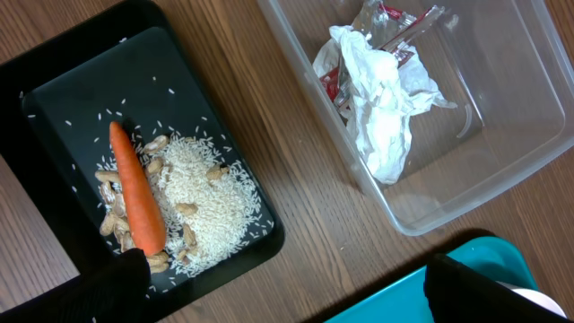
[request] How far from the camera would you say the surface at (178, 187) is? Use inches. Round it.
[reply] 12in
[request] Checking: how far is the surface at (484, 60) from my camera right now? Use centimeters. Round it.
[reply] 30cm
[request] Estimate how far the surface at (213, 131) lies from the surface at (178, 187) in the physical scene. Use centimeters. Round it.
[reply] 7cm
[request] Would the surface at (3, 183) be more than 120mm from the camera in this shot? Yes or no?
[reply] yes
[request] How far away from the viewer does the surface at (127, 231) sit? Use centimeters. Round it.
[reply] 30cm
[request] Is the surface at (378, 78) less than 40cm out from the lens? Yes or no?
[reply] yes
